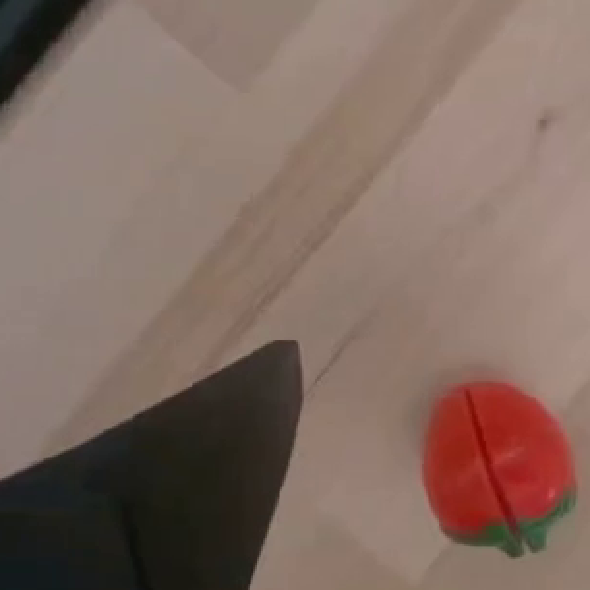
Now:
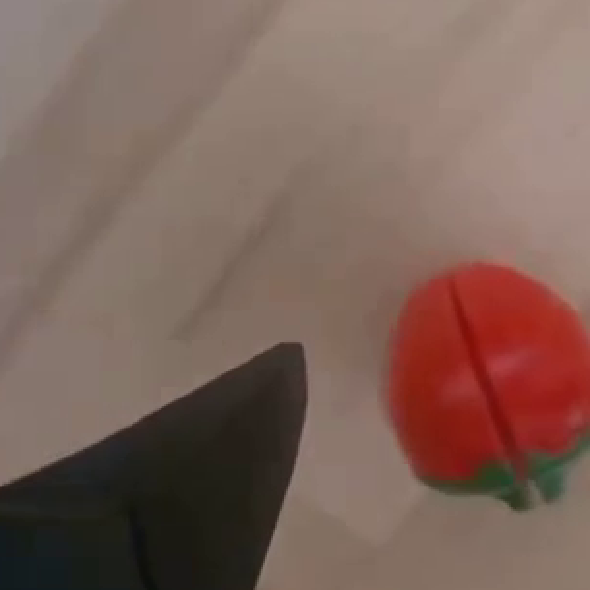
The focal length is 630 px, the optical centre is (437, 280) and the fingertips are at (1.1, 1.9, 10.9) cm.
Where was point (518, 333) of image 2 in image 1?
[514, 432]
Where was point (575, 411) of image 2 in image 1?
[551, 488]
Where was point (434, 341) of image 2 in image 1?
[455, 437]
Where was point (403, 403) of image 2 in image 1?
[435, 480]
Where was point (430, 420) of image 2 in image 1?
[451, 493]
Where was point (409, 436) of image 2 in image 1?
[437, 504]
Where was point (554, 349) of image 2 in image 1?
[538, 443]
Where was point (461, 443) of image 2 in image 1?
[473, 509]
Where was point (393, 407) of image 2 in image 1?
[428, 482]
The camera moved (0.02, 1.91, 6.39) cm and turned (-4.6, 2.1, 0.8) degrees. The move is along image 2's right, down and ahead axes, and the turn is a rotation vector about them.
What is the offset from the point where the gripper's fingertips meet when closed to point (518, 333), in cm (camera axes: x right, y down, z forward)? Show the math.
Same point in image 1: (514, 432)
Lens distortion: small
Corrected for the turn = (514, 432) rotated by (4.6, -2.1, -0.8) degrees = (491, 378)
Shift in y = 378 − 333 = 45 px
Pixels from centre = 378 − 280 = 98 px
Depth = (focal length × move down − pixels from centre × move ahead) / shift = (630 × 1.91 − 98 × 6.39) / 45 = (1203.3 − 626.22) / 45 = 577.08 / 45 = 12.8 cm
Right of the camera = (x − centre x) × depth / focal length = (518 − 437) × 12.8 / 630 = 1.6 cm
Down from the camera = (y − centre y) × depth / focal length = (333 − 280) × 12.8 / 630 = 1.1 cm
From the fingertips = (right, down, depth) − fingertips = (1.6, 1.1, 12.8) − (1.1, 1.9, 10.9) = (0.5, -0.8, 1.9) cm
Is that point where the fingertips would close? no
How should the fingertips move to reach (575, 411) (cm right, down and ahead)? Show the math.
Same point in image 1: (551, 488)
Lens distortion: small
Corrected for the turn = (551, 488) rotated by (4.6, -2.1, -0.8) degrees = (527, 431)
Shift in x = 527 − 575 = -48 px
Pixels from centre = 527 − 437 = 90 px
Depth = (focal length × move right − pixels from centre × move ahead) / shift = (630 × 0.02 − 90 × 6.39) / (-48) = (12.6 − 575.1) / (-48) = -562.5 / (-48) = 11.7 cm
Right of the camera = (x − centre x) × depth / focal length = (575 − 437) × 11.7 / 630 = 2.6 cm
Down from the camera = (y − centre y) × depth / focal length = (411 − 280) × 11.7 / 630 = 2.4 cm
From the fingertips = (right, down, depth) − fingertips = (2.6, 2.4, 11.7) − (1.1, 1.9, 10.9) = (1.5, 0.5, 0.8) cm
Is that point where the fingertips would close? maybe
